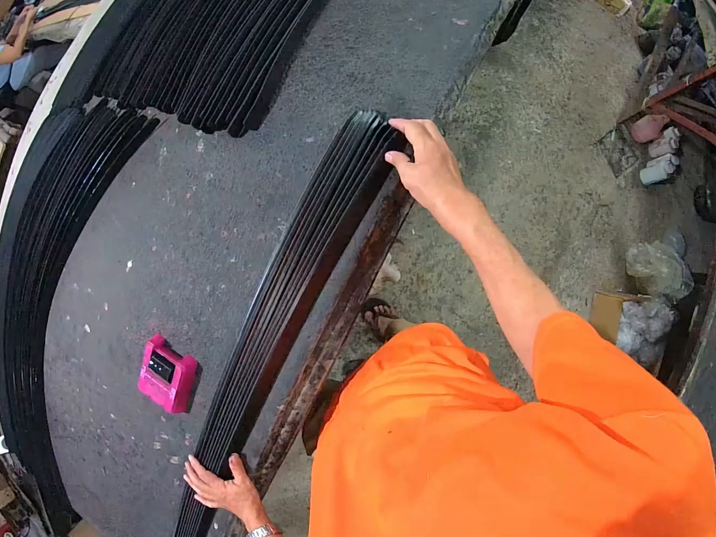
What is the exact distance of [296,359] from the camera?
47.6cm

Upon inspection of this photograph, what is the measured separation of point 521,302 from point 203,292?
460 millimetres

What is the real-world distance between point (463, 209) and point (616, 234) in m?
1.358

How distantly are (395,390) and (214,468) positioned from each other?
0.362 meters

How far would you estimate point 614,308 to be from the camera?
1.037 meters

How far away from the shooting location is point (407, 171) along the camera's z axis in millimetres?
401

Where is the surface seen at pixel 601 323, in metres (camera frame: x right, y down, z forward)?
(1.027, 0.208, 1.101)

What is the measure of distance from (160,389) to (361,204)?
1.457ft

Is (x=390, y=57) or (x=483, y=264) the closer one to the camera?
(x=483, y=264)

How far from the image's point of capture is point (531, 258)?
4.065 feet

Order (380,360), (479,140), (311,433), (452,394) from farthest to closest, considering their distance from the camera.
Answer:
(479,140), (311,433), (380,360), (452,394)

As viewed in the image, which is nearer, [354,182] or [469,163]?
[354,182]

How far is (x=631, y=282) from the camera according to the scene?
1164mm

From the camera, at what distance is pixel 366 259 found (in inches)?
18.96

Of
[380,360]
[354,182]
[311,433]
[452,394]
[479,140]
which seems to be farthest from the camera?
[479,140]

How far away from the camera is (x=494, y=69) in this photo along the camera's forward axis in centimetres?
122.6

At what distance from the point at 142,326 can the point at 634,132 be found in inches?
82.30

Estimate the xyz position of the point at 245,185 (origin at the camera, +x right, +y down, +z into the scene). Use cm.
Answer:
(-17.6, -13.2, 48.6)

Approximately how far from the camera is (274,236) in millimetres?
476

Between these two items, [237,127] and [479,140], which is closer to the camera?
[237,127]

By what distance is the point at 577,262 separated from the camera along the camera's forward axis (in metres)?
1.235

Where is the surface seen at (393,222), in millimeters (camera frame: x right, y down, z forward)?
(52, -68, 483)

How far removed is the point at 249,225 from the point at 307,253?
0.110m
